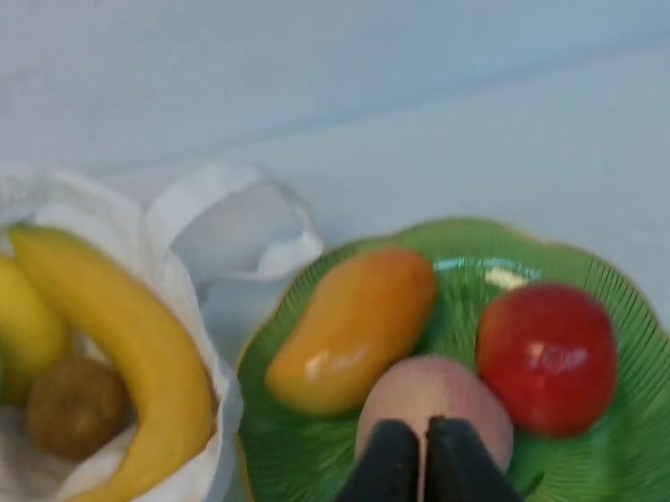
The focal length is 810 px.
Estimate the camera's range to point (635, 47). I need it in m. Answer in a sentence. In camera coordinates, point (635, 47) has a depth of 0.665 meters.
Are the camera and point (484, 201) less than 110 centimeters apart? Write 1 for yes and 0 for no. 1
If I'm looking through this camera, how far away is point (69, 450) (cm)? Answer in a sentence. In this image, the depth of point (69, 450) is roughly 39.3 centimeters.
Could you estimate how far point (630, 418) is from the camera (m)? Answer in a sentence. From where the picture was taken, point (630, 418) is about 0.425 meters away.
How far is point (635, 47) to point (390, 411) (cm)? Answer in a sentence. From point (635, 47) to point (390, 411) it is 44.3 centimeters.
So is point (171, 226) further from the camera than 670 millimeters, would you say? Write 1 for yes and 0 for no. 0
